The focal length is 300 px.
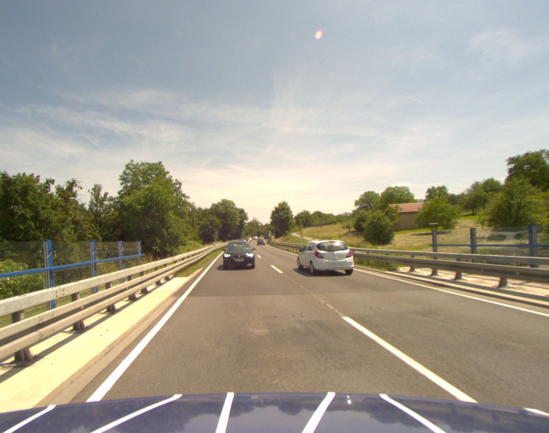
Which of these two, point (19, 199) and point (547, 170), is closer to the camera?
point (19, 199)

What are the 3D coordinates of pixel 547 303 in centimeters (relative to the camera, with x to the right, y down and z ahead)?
(627, 209, 787)

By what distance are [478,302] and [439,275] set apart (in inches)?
90.2

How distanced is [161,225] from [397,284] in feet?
88.3

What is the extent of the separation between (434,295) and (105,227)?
118ft

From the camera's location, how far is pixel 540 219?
46.3 meters

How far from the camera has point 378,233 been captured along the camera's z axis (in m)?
49.1

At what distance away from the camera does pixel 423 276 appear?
1308 cm

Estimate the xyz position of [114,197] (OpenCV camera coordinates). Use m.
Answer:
(-21.18, -2.59, 36.75)

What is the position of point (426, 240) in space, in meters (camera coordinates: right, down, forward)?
(24.84, 4.30, 54.41)

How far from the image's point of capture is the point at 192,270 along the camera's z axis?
601 inches

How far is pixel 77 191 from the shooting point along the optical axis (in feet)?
84.3

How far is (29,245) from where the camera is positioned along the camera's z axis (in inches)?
744

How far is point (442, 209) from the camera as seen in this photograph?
199 feet

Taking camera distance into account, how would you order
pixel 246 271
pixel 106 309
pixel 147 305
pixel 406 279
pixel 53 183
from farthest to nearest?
pixel 53 183 → pixel 246 271 → pixel 406 279 → pixel 147 305 → pixel 106 309

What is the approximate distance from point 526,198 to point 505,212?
3.06 m

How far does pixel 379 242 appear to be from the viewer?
49704mm

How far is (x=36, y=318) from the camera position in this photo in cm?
343

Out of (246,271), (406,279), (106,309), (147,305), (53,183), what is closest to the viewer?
(106,309)

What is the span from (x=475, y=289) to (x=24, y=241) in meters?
25.6

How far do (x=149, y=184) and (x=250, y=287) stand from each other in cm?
2955

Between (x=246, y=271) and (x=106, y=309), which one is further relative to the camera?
(x=246, y=271)

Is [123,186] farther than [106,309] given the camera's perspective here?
Yes
